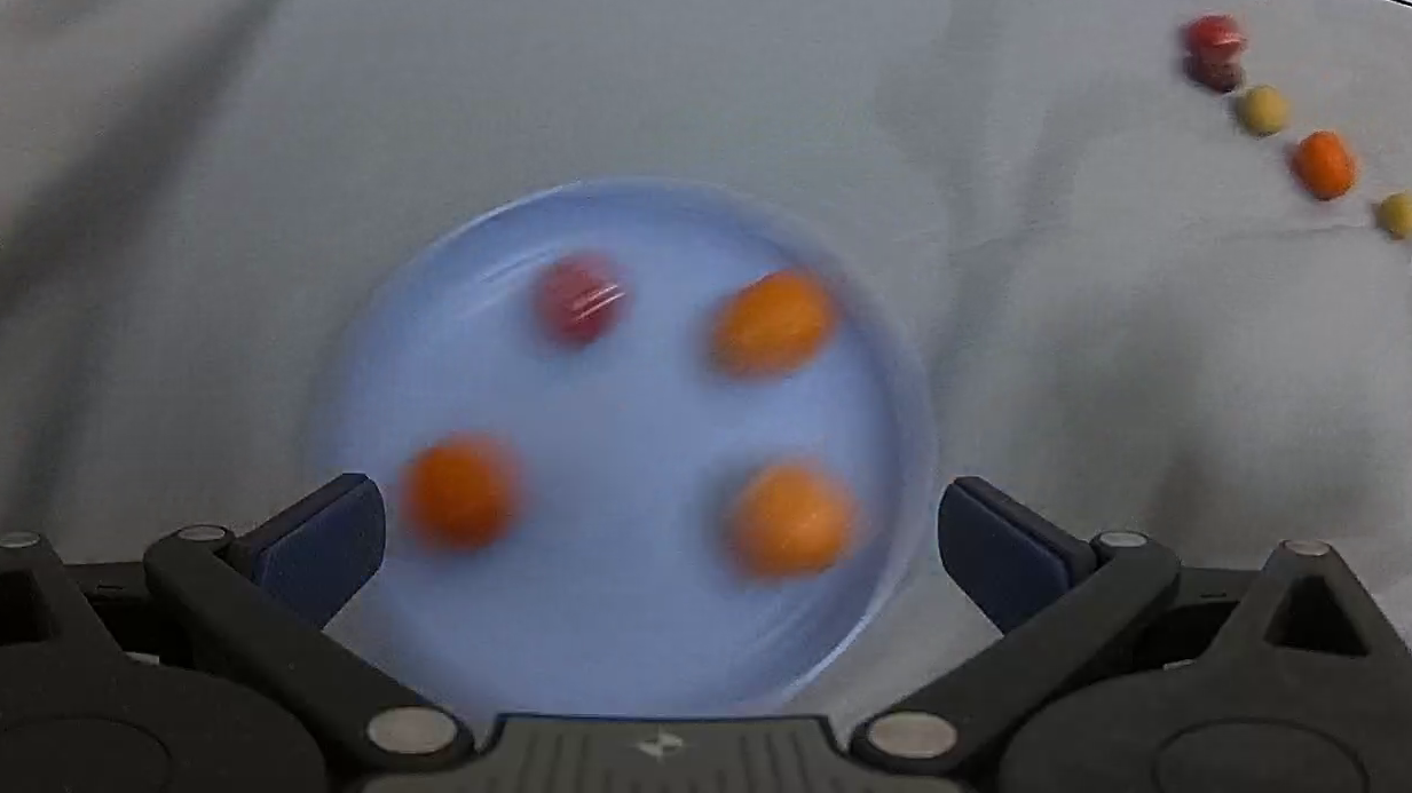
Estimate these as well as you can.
What's the grasp width for the orange fruit at (782, 316) (mm)? Return JSON.
Answer:
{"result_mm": 47}
